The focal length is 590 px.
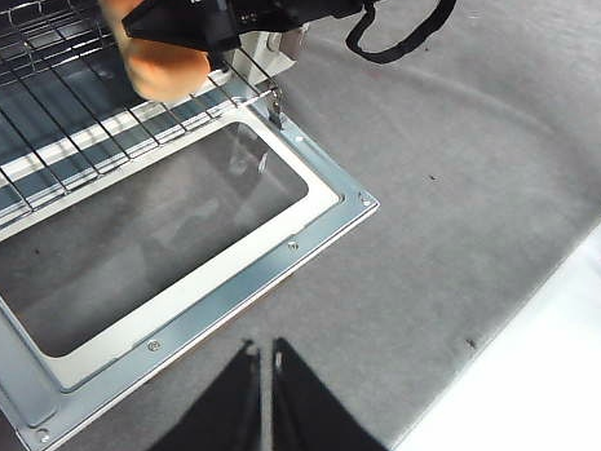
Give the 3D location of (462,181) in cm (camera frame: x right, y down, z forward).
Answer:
(15.1, -4.1, 56.1)

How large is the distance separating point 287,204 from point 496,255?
0.189 m

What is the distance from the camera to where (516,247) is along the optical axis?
533 millimetres

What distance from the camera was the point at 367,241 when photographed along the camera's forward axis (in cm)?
49.3

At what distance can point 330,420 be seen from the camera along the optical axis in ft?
0.283

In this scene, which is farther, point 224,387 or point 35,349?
point 35,349

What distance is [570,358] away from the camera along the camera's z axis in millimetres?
482

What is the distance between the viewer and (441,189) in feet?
1.799

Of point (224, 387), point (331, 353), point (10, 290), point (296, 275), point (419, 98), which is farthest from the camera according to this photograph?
point (419, 98)

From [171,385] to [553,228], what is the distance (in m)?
0.378

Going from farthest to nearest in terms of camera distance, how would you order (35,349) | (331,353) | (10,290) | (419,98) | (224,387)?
(419,98), (331,353), (10,290), (35,349), (224,387)

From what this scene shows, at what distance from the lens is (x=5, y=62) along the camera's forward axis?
0.432 m

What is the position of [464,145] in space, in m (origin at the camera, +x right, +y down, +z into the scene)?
(0.162, -0.079, 0.590)

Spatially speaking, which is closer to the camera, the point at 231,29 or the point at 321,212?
the point at 231,29

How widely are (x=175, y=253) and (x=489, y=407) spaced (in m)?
0.256

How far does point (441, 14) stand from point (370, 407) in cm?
26.1

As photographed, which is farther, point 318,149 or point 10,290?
point 318,149

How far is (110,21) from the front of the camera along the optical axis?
380mm

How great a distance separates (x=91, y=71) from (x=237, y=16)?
0.178m

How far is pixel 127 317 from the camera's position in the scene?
355mm

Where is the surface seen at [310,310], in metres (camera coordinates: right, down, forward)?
(0.008, 0.064, 0.443)

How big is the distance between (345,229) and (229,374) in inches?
13.42

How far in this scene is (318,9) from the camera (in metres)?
0.344
